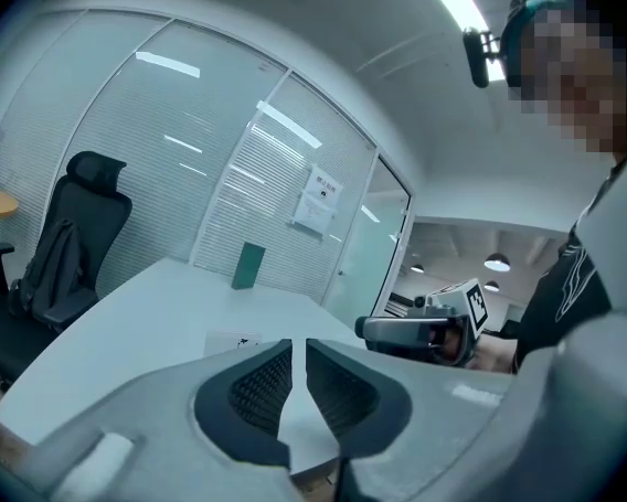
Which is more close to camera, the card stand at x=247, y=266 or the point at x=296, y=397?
The point at x=296, y=397.

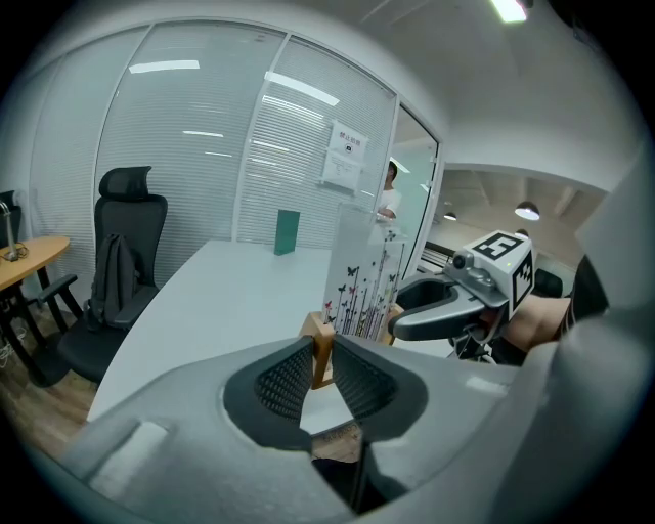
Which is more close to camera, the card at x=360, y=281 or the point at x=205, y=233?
The card at x=360, y=281.

